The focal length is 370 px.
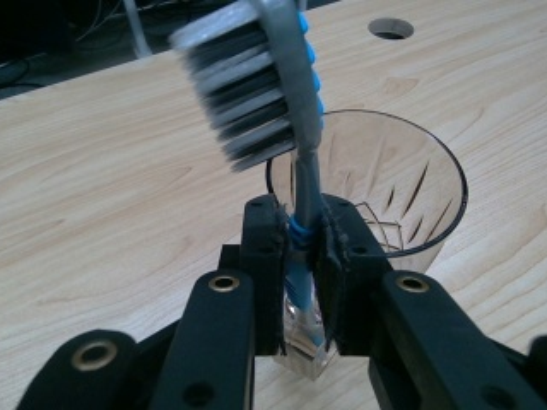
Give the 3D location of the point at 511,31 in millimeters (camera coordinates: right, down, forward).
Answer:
(262, -191, 415)

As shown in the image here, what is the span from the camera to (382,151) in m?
0.183

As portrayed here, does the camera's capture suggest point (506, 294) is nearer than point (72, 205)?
Yes

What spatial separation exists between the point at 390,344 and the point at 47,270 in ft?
0.767

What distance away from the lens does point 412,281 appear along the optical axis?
0.075 metres

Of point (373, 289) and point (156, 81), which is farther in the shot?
point (156, 81)

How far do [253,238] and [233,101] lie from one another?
0.031m

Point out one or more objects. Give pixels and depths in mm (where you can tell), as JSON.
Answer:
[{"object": "wooden table", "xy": [26, 197], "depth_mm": 270}, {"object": "clear cut-glass tumbler", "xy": [411, 197]}, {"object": "toothbrush", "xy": [274, 84], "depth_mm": 72}]

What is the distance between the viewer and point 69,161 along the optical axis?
29.4 cm

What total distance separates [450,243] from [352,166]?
0.100m

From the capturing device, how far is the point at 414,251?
0.413ft

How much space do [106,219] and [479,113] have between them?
31.9 cm

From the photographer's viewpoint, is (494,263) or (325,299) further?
(494,263)

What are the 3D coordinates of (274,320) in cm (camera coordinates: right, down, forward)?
(0.0, 2.5, 8.1)

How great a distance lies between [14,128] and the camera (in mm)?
317

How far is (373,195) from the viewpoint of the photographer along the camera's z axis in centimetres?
20.9

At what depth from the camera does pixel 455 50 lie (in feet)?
1.286

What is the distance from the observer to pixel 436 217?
0.536ft
